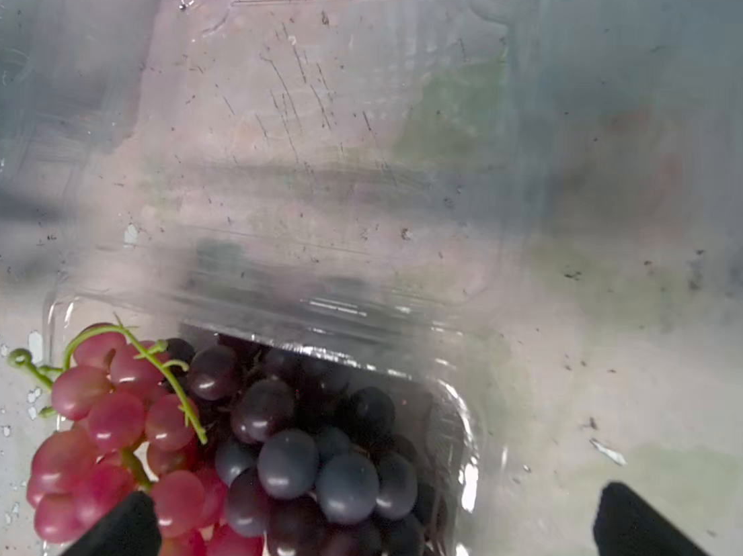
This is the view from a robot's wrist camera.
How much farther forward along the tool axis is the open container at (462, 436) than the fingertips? Still 6.4 cm.
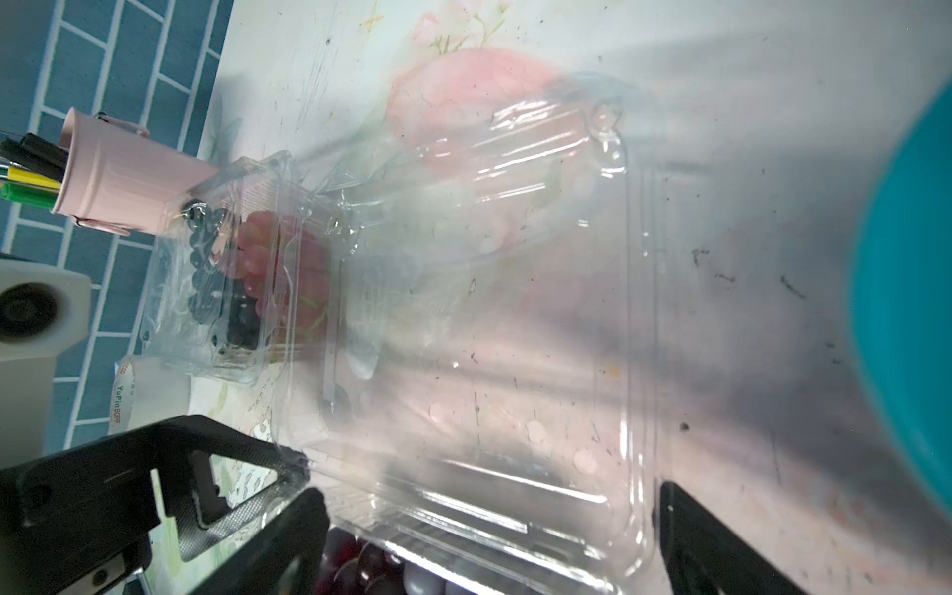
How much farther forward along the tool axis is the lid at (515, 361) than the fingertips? Still 7.9 cm.
